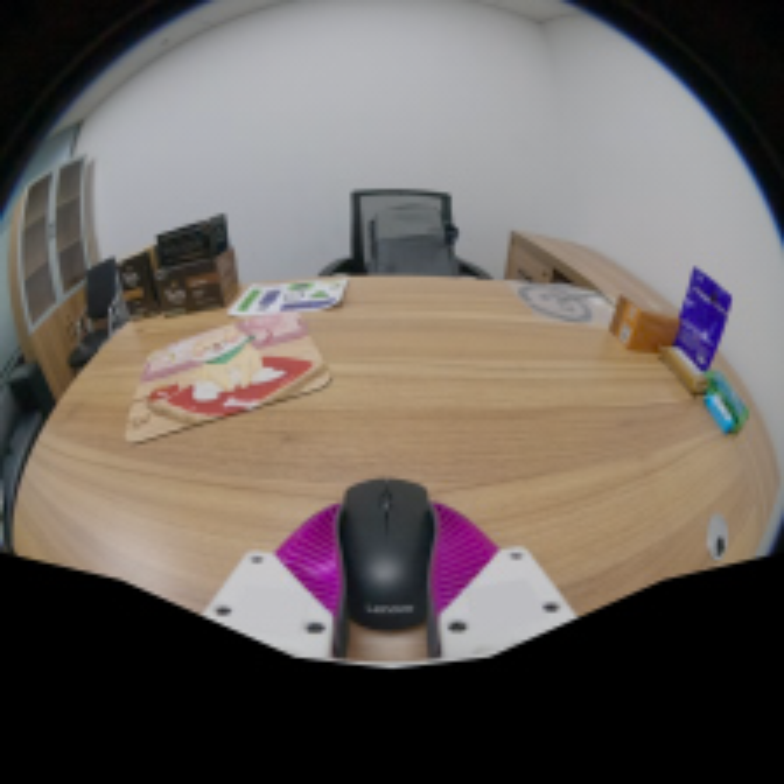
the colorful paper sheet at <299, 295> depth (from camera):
19.6 inches
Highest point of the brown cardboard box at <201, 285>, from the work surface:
3.4 inches
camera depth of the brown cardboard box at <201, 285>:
17.5 inches
